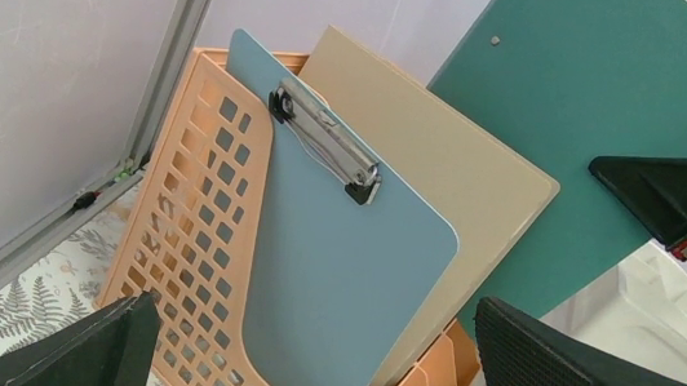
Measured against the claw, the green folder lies right.
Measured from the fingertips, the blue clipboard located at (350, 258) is 203 millimetres away.
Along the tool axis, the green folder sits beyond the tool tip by 283 millimetres.
